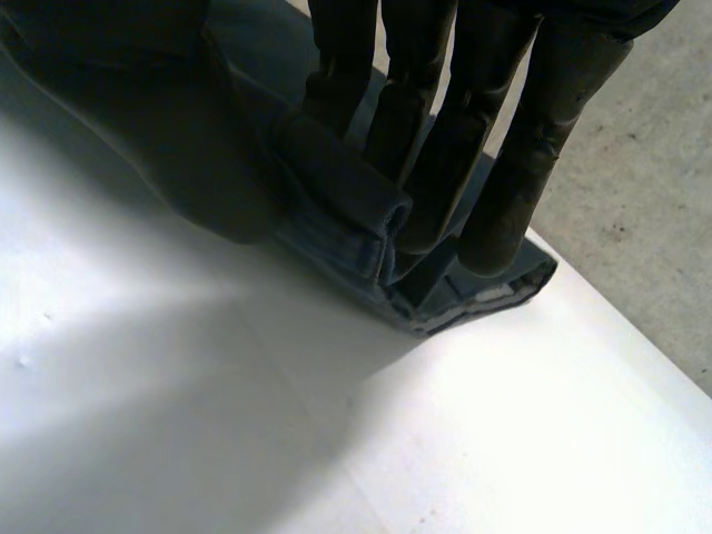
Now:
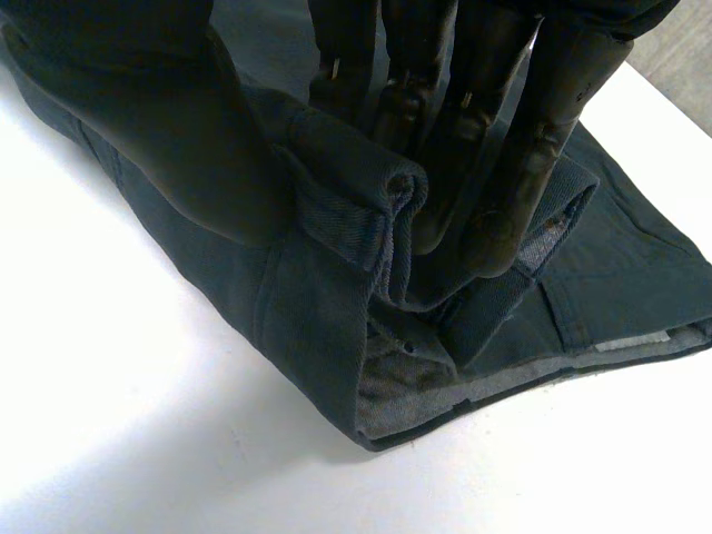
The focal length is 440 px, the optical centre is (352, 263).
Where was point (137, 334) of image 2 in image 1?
out of view
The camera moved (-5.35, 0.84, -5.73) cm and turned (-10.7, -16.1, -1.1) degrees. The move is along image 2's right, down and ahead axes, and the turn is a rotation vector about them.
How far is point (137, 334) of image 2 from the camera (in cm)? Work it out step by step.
Same point in image 1: out of view, so can't triangulate
Estimated depth ≈ 15.4 cm
